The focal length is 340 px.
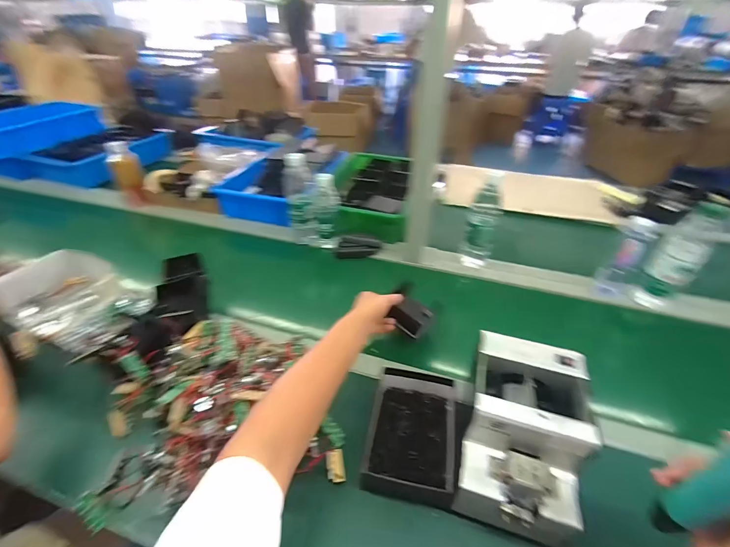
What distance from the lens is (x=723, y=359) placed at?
691mm

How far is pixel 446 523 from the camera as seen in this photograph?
1.349ft

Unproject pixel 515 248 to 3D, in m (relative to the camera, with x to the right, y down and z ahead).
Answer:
(0.559, -0.094, 1.259)

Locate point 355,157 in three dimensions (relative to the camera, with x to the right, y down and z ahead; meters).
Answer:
(-0.031, -0.397, 1.159)

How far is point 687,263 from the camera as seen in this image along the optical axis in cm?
64.3

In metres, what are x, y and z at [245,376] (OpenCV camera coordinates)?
(-0.162, 0.141, 0.463)

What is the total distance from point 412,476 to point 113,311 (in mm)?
605

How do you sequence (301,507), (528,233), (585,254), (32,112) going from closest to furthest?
(301,507)
(585,254)
(528,233)
(32,112)

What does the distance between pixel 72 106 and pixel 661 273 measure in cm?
204.7

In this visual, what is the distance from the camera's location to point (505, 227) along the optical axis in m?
1.222

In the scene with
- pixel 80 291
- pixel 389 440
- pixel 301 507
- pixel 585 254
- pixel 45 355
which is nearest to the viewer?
pixel 301 507

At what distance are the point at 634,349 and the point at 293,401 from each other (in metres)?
0.889

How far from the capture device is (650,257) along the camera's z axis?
0.686 m

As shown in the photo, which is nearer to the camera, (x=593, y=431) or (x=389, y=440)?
(x=593, y=431)

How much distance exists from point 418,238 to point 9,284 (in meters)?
0.865

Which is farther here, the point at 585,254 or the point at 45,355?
the point at 585,254

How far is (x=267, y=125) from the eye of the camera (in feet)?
5.061

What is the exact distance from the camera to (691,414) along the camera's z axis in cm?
79.6

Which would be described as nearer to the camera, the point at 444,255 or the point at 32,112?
the point at 444,255

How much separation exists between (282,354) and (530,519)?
1.216 ft

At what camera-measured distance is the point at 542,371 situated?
42.4cm

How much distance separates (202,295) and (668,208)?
1350 mm

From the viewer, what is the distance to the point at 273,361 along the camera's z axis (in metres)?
0.512
